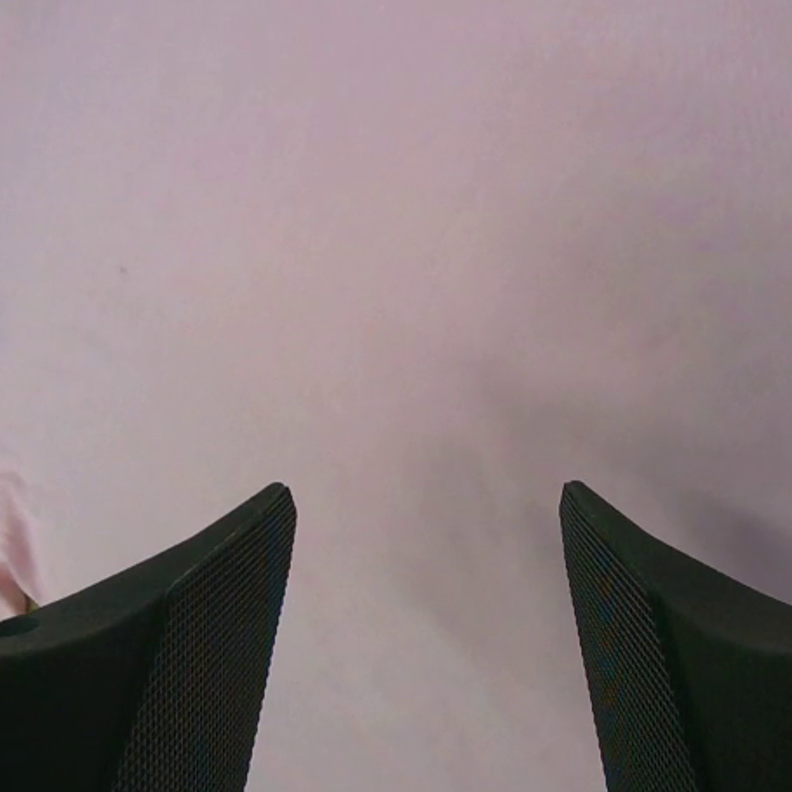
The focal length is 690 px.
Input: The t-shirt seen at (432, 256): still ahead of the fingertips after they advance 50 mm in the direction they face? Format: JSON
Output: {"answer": true}
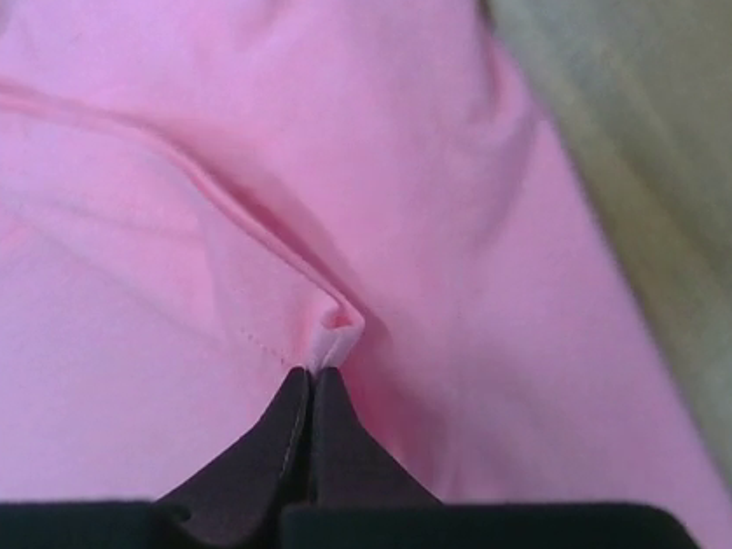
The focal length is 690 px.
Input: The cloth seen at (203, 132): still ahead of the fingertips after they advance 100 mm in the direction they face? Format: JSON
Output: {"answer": false}
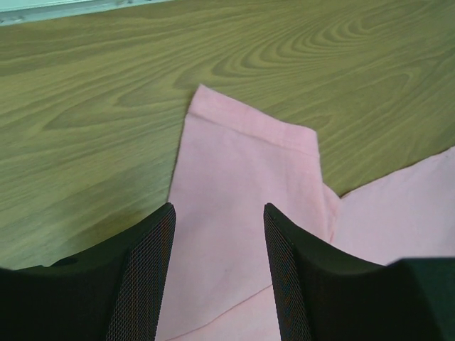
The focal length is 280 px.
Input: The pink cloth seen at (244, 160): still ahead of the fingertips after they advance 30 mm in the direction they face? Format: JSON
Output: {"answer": true}
